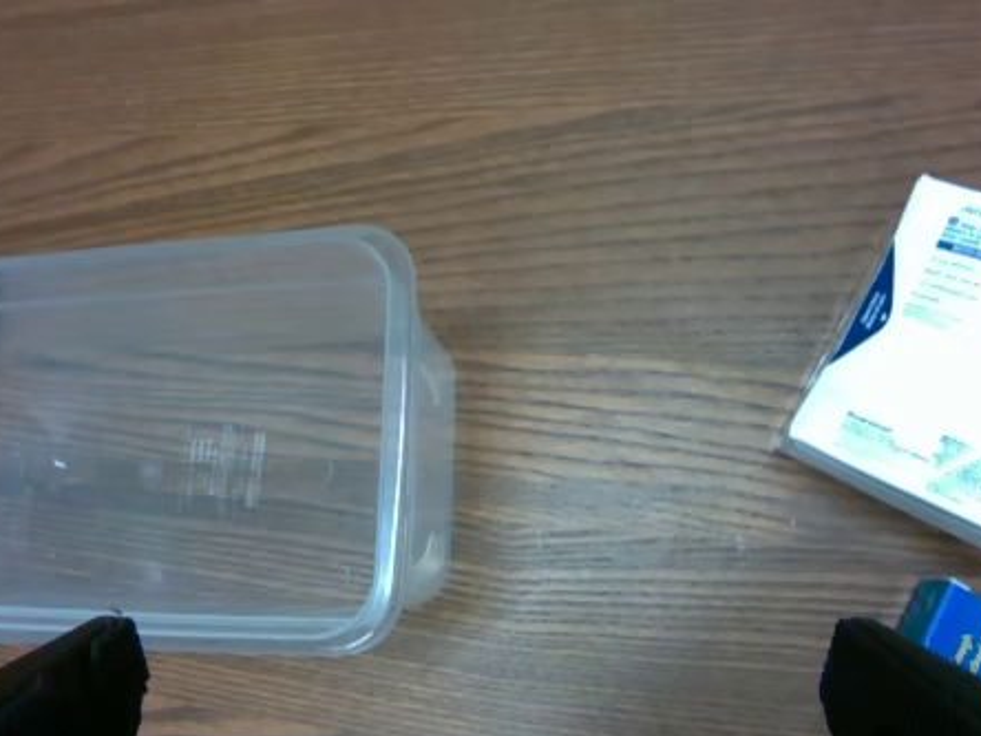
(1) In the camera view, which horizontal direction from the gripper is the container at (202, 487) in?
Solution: left
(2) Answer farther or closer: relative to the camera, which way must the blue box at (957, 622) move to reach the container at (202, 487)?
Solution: farther
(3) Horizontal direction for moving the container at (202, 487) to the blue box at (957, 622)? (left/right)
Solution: right
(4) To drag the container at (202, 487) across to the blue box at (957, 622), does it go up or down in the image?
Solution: down
